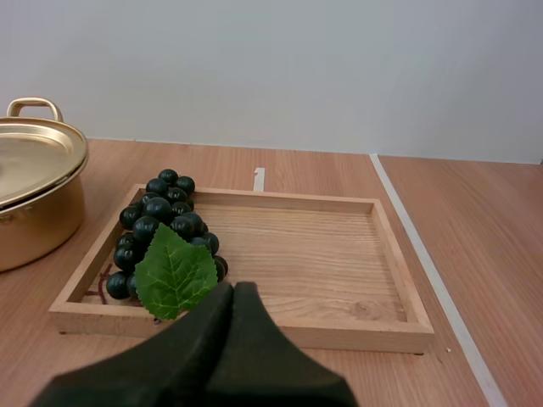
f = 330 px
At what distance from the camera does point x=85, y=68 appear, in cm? Maybe 42.2cm.
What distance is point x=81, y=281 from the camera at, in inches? 9.5in.
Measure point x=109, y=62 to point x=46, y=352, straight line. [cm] I'd say 35.0cm.
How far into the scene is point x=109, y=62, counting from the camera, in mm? I'd say 417mm.
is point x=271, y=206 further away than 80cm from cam no
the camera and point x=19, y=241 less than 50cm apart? yes
